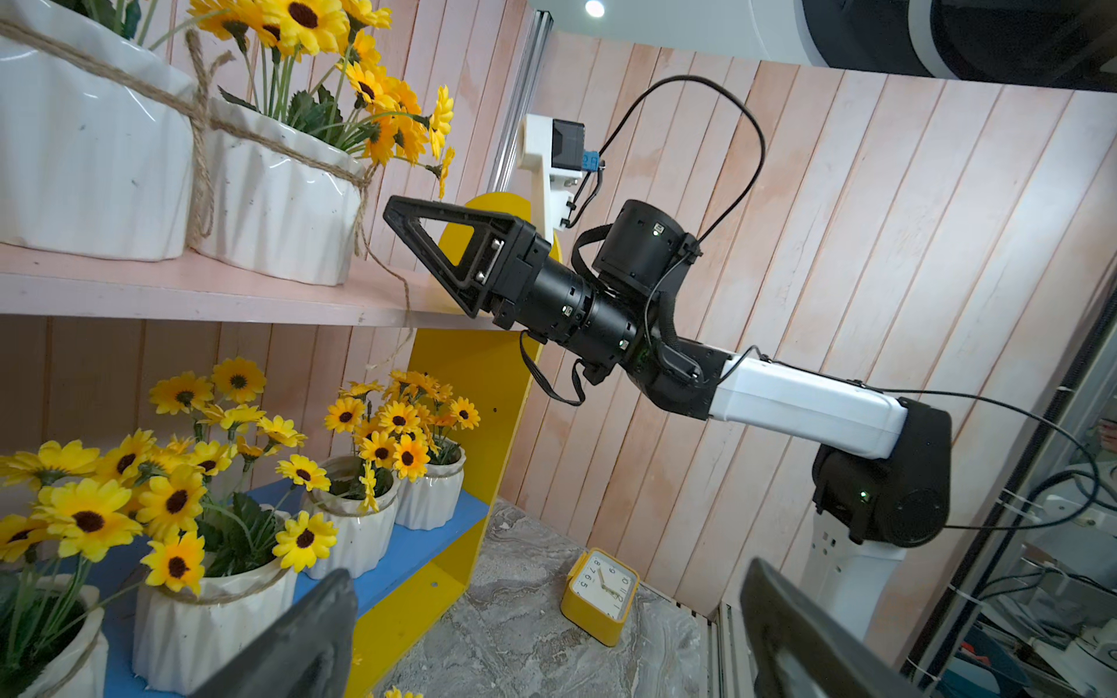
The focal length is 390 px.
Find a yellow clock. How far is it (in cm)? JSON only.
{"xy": [599, 592], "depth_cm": 62.3}
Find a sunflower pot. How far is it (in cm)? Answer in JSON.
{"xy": [95, 146], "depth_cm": 14.7}
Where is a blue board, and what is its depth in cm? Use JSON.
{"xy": [416, 546], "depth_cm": 44.1}
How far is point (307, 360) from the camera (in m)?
0.634
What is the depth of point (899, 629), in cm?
66.5
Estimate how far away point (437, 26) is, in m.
0.638
